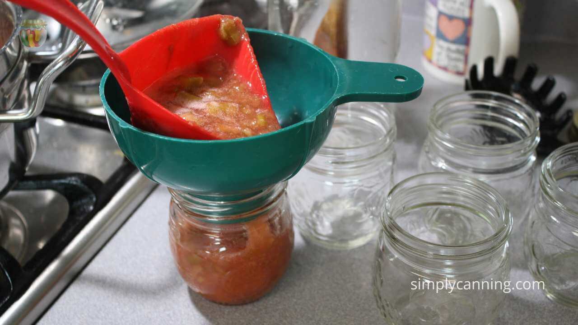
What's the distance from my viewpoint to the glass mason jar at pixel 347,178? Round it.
Approx. 61 cm.
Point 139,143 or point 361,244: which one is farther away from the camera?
Point 361,244.
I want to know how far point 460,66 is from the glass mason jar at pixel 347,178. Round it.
Approx. 20 cm.
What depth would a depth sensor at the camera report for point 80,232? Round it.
Approx. 59 cm.
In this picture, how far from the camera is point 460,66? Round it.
Approx. 75 cm.
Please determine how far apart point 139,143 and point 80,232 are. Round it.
Approx. 15 cm.
